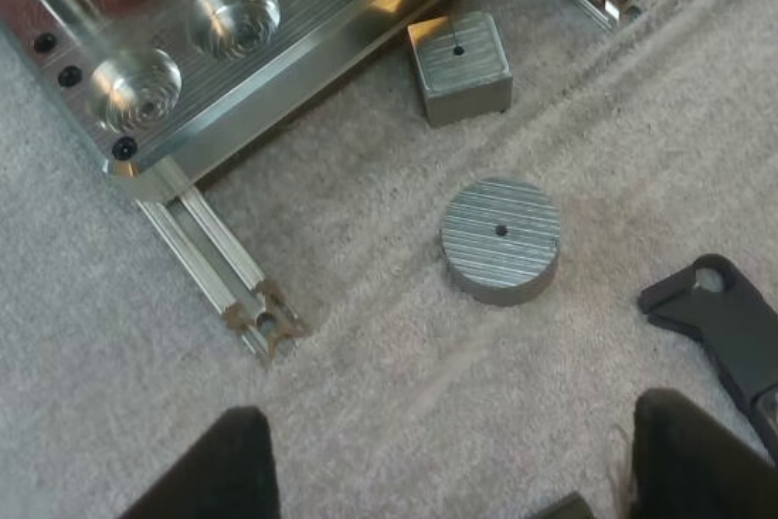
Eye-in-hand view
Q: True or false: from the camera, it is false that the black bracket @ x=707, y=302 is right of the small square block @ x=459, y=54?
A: false
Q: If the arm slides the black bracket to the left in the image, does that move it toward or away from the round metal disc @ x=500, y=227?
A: toward
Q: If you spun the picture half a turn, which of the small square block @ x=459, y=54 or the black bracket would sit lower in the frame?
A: the small square block
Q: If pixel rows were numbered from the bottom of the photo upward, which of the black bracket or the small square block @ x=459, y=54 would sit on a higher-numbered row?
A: the small square block
